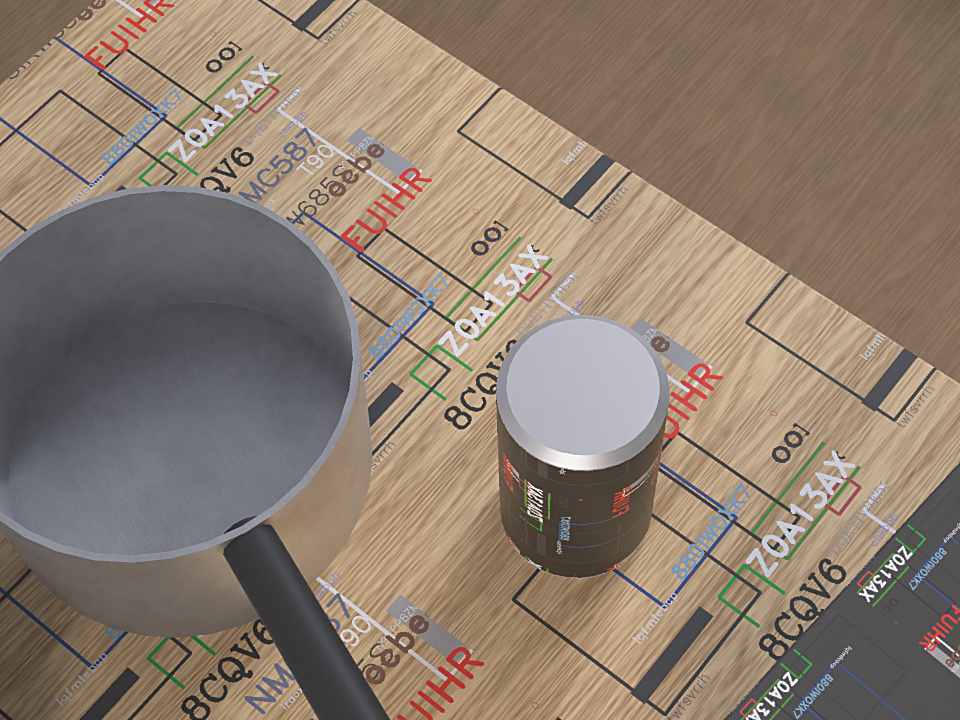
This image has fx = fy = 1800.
### Kindly provide the distance between the spot at pixel (x=646, y=269) and the spot at pixel (x=179, y=451). Report lengths in m. Round it. Answer in JSON.
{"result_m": 0.23}

### Kindly provide the distance between the pot located at (x=185, y=423) and the can located at (x=579, y=443). Report lengths in m. Round it. Answer in JSON.
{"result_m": 0.22}

### Kindly provide the distance between the spot at pixel (x=155, y=130) and the spot at pixel (x=717, y=615). Report lengths in m. Round it. Answer in JSON.
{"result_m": 0.36}

### Kindly provide the distance between the spot at pixel (x=706, y=8) and the spot at pixel (x=539, y=355). Report lengths in m. Round it. Answer in JSON.
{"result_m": 1.44}

### What's the camera depth reading for the pot located at (x=185, y=423)? Report lengths in m. Round it. Answer in JSON.
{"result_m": 0.81}

### So how much further back is the spot at pixel (x=706, y=8) than the can located at (x=579, y=443), then? Report lengths in m. Round it. Answer in JSON.
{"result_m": 1.38}

### Estimate how far from the lens the spot at pixel (x=646, y=269) is. Report lengths in m. Round it. Answer in JSON.
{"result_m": 0.84}

